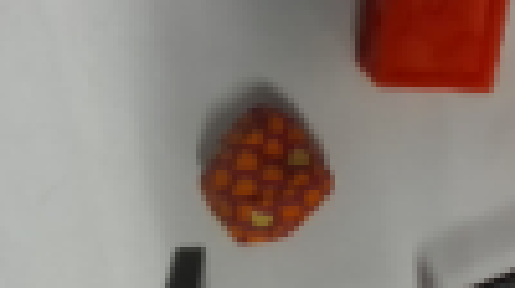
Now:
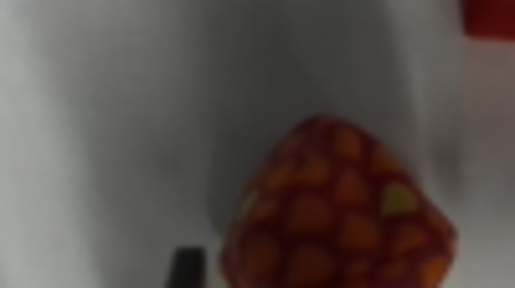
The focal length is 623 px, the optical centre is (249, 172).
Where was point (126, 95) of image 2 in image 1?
[154, 79]
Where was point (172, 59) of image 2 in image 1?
[184, 60]
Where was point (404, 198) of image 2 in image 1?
[302, 156]
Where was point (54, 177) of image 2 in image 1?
[107, 122]
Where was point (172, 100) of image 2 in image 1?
[181, 84]
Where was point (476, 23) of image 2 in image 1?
[360, 60]
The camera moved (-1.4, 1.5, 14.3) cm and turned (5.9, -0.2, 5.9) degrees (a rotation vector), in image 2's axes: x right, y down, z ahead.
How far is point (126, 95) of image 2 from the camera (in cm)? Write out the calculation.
Same point in image 1: (154, 79)
Lens distortion: small
Corrected for the turn = (154, 79) rotated by (-5.9, 0.2, -5.9) degrees = (151, 154)
Parallax in y = 154 - 95 = 59 px
Pixels from centre = 154 - 172 = -18 px
Depth = (focal length * move down - pixels from centre * move ahead) / parallax = (623 * 1.5 - (-18) * 14.3) / 59 = (934.5 - (-257.4)) / 59 = 1191.9 / 59 = 20.2 cm
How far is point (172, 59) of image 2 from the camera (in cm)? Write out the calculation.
Same point in image 1: (184, 60)
Lens distortion: small
Corrected for the turn = (184, 60) rotated by (-5.9, 0.2, -5.9) degrees = (179, 132)
Parallax in y = 132 - 59 = 73 px
Pixels from centre = 132 - 172 = -40 px
Depth = (focal length * move down - pixels from centre * move ahead) / parallax = (623 * 1.5 - (-40) * 14.3) / 73 = (934.5 - (-572)) / 73 = 1506.5 / 73 = 20.6 cm
